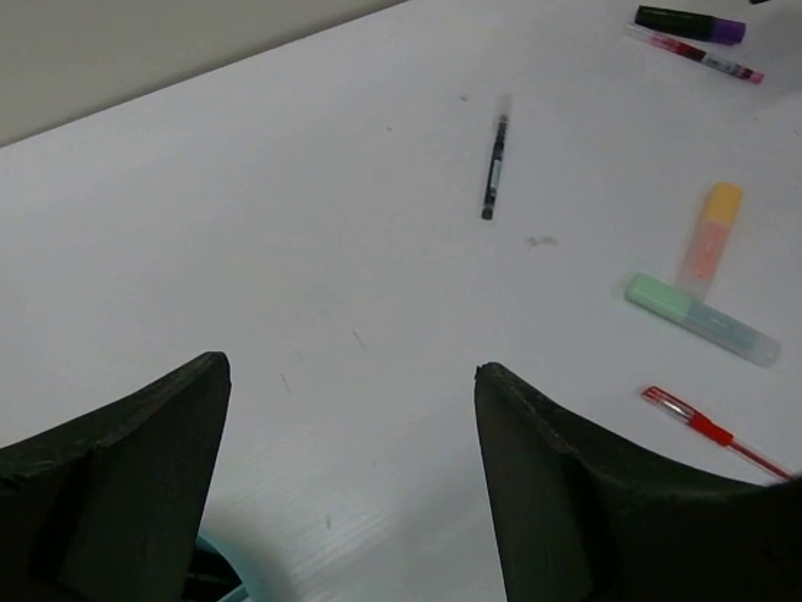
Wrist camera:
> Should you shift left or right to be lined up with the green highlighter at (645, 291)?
right
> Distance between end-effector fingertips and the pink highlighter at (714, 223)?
43.9 cm
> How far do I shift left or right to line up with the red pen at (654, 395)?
right by 21.2 cm
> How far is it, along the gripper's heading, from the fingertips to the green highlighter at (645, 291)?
20.6 cm
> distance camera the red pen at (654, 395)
41.1 cm
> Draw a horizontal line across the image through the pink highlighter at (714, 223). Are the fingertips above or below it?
below
